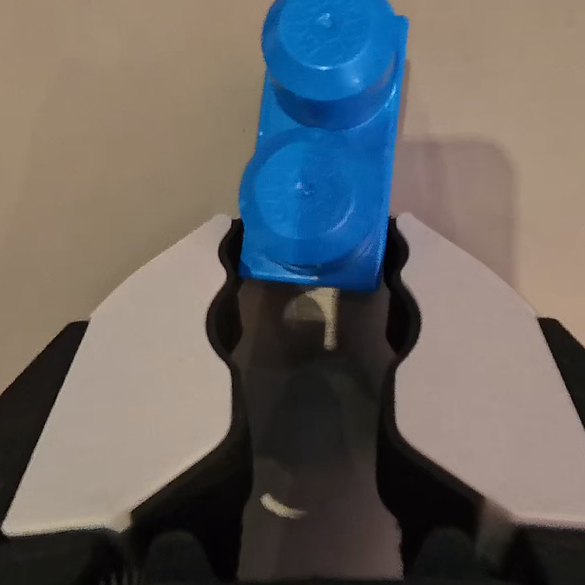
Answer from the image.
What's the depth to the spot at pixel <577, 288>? 14.3 cm or so.
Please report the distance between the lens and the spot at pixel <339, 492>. 14.8 cm from the camera.
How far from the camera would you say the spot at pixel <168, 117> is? I'd estimate 16.1 cm.
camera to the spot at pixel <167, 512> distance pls The depth is 6.9 cm.
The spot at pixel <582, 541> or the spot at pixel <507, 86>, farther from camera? the spot at pixel <507, 86>
